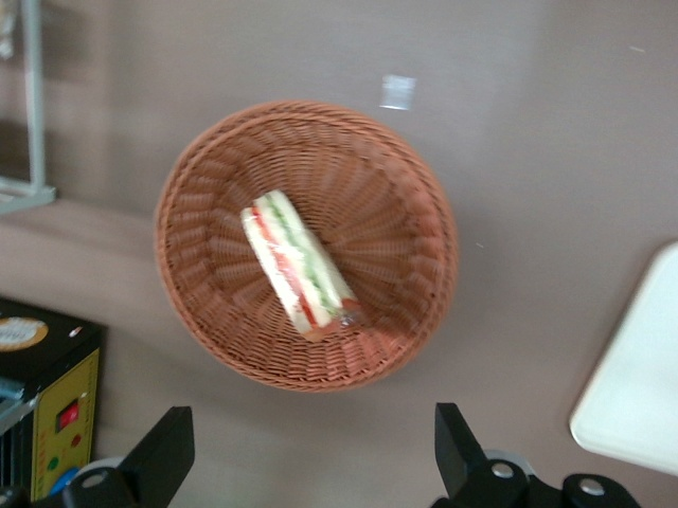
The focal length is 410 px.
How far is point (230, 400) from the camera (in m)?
0.526
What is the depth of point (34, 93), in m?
0.416
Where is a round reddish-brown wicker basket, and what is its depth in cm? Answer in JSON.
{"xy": [373, 201], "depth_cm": 41.8}
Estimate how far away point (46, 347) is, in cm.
43.3
